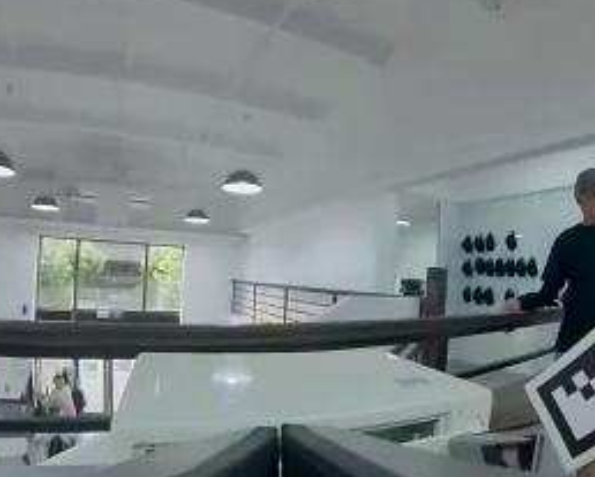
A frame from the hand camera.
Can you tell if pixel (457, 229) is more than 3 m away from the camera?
yes
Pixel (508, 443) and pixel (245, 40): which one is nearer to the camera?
That would be pixel (508, 443).
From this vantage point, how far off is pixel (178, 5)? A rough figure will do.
2.9 m or so.
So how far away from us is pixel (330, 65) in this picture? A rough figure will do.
3.9 m, roughly.
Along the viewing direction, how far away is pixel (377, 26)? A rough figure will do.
Its depth is about 3.2 m.
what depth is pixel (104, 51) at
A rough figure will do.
Maybe 3.4 m.
